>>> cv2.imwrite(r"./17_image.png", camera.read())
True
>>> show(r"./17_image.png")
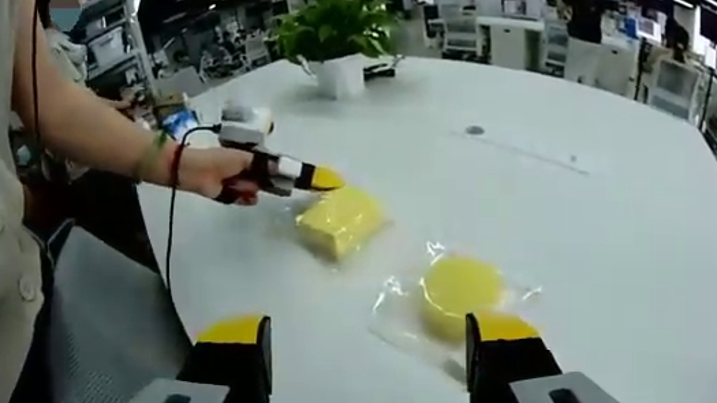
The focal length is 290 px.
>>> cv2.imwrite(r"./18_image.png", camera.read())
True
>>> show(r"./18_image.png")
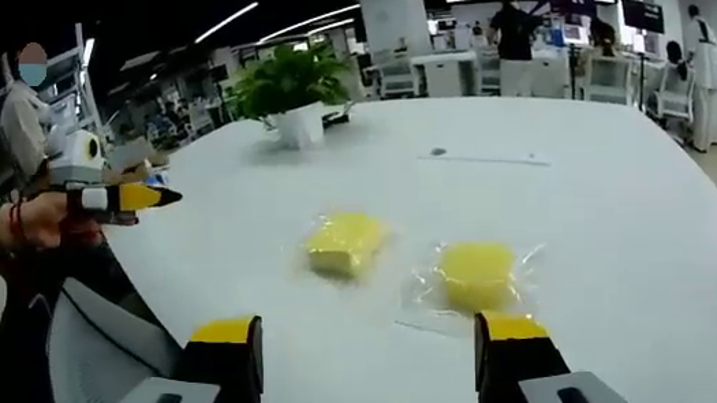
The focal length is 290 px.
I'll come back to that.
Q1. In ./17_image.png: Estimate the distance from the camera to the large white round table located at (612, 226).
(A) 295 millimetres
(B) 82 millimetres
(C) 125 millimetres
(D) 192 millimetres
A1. (A)

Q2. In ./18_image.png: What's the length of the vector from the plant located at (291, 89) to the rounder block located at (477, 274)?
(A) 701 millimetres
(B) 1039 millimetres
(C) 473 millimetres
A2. (A)

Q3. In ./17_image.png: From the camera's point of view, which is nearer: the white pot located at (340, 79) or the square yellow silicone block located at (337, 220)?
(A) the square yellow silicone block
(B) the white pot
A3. (A)

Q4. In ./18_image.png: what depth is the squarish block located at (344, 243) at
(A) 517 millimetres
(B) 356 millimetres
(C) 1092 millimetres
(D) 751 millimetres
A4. (B)

